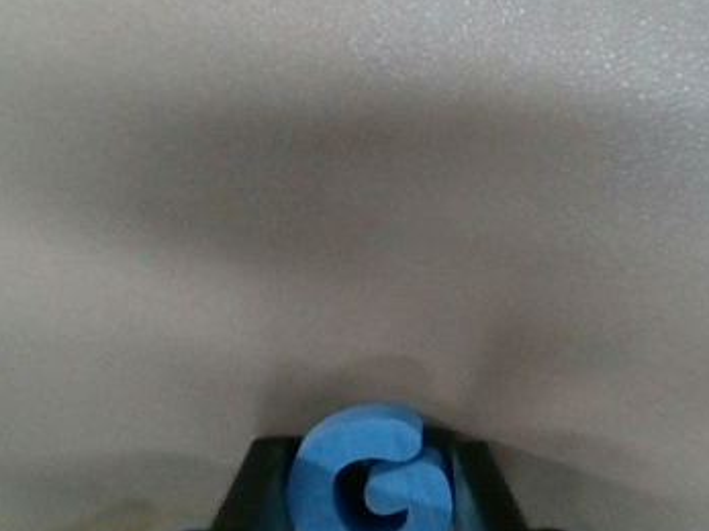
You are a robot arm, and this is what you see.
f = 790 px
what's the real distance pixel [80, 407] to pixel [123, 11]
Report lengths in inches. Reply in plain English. ~3.0 inches
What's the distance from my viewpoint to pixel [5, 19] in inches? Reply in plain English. I'd say 5.8 inches.
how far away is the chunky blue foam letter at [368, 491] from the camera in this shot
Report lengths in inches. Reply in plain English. Around 5.7 inches.
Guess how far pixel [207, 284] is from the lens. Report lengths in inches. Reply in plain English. 6.1 inches, roughly.
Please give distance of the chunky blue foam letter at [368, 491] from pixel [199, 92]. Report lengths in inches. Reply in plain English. 3.1 inches
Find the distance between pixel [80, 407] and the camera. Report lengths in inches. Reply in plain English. 6.5 inches from the camera.
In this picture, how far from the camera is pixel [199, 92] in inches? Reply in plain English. The depth is 5.8 inches.
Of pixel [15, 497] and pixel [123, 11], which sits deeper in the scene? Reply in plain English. My answer is pixel [15, 497].
